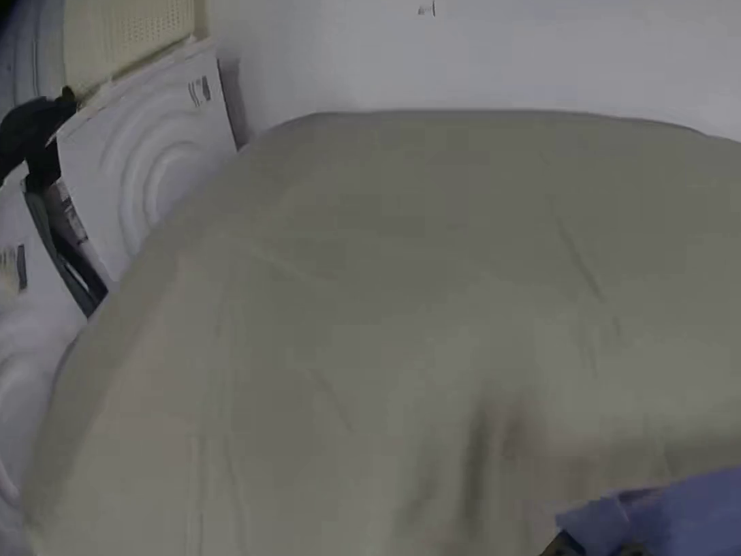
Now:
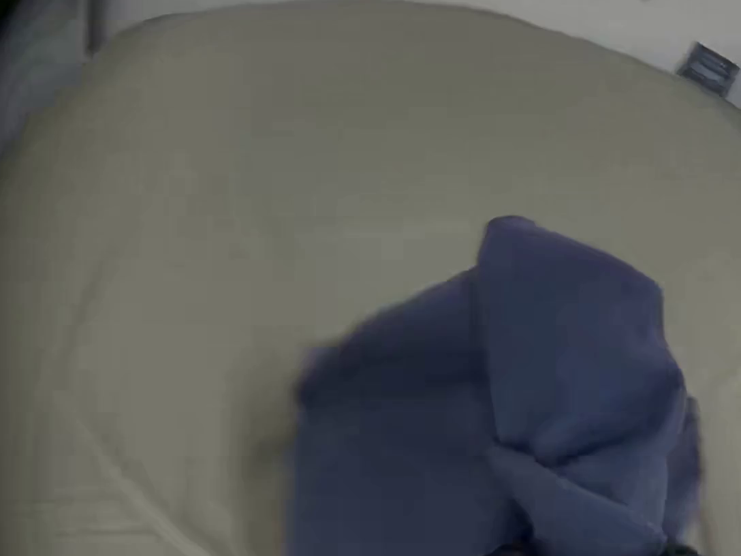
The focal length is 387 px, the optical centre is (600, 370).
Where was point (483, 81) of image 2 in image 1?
[731, 225]
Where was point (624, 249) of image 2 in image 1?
out of view
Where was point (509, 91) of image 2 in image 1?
out of view
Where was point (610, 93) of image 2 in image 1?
out of view
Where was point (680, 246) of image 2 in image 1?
out of view
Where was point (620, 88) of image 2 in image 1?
out of view
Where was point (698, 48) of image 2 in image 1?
out of view
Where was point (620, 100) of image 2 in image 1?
out of view
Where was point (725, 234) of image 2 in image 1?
out of view
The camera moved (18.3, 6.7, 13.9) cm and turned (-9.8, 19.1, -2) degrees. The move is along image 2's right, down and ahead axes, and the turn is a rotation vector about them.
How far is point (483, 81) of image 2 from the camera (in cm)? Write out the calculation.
In image 1: (731, 225)
Lens distortion: too large to triangulate
Depth by eye: about 40.3 cm
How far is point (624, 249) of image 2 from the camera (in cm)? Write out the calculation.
In image 1: out of view, so can't triangulate
Depth by eye: about 34.5 cm
